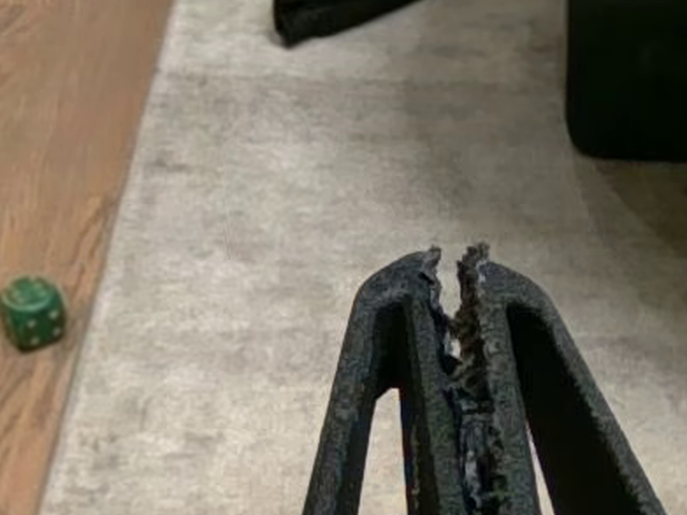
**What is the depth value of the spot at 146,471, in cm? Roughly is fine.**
91

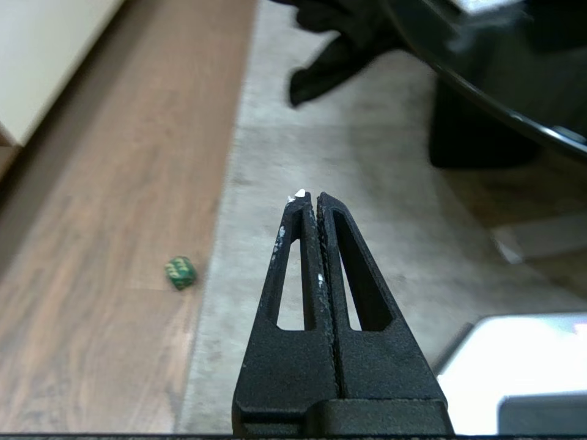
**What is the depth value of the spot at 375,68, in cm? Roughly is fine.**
115

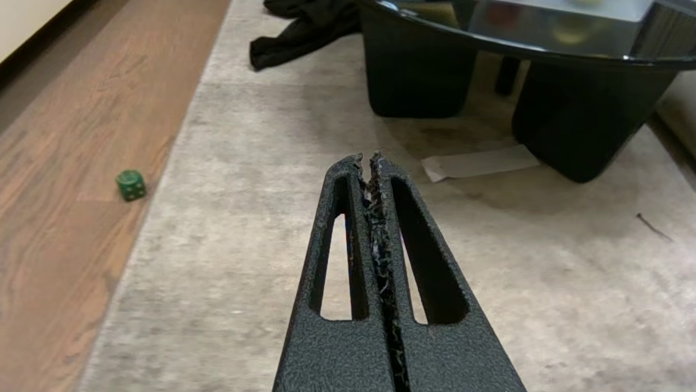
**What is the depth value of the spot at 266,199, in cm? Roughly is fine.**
103

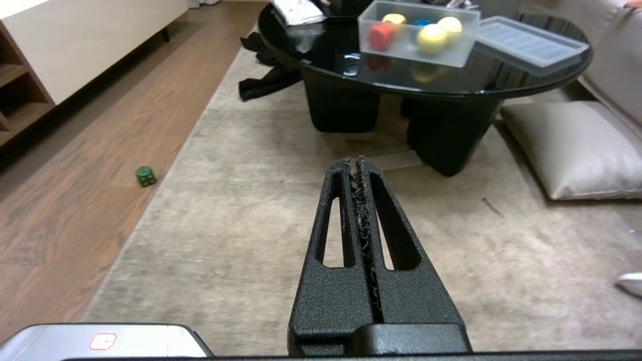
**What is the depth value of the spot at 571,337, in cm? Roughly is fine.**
70

